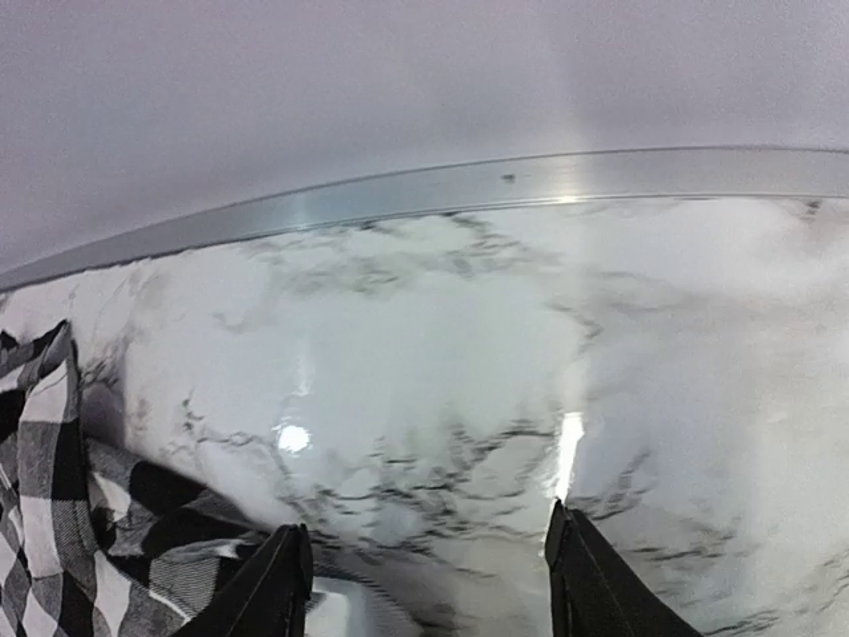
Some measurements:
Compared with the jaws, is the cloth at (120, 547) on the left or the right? Relative to my fingers, the cloth at (120, 547) is on my left.
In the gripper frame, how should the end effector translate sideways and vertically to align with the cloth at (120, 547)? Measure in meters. The sideways and vertical offset from the gripper's axis to the cloth at (120, 547) is 0.124 meters to the left and 0.064 meters down.
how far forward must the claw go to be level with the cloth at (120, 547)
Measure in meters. In the gripper's forward direction, the gap from the tips to the cloth at (120, 547) measures 0.028 meters.
